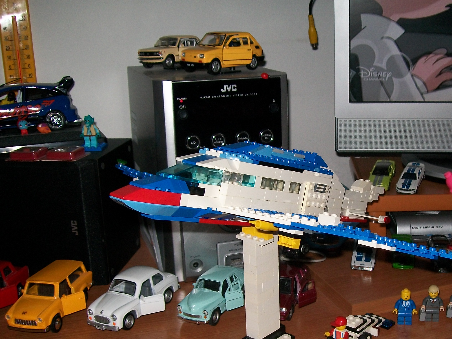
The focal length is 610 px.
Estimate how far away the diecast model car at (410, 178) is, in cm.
87.2
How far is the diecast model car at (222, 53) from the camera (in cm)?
81.4
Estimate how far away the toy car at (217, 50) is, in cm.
81.4
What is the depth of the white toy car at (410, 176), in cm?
87.2
